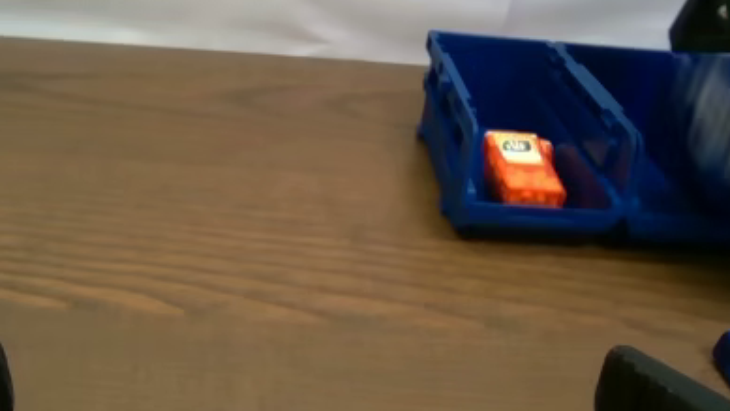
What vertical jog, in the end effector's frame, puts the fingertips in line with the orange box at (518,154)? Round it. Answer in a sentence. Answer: The up/down move of the end effector in its own frame that lines it up with the orange box at (518,154) is 10cm down.
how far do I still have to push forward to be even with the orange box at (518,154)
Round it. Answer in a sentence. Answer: Along where the gripper points, the separation between its tips and the orange box is 29cm.
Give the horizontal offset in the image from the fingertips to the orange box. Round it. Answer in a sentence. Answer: Centering the tool tip on the orange box calls for a sideways translation of 13cm right.
